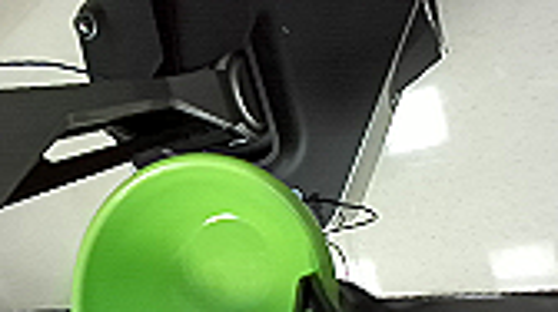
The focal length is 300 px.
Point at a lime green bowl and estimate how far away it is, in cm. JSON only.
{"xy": [200, 240], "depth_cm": 18.7}
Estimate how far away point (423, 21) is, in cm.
37.6
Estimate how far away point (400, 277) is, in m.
0.79
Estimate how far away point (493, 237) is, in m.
0.68
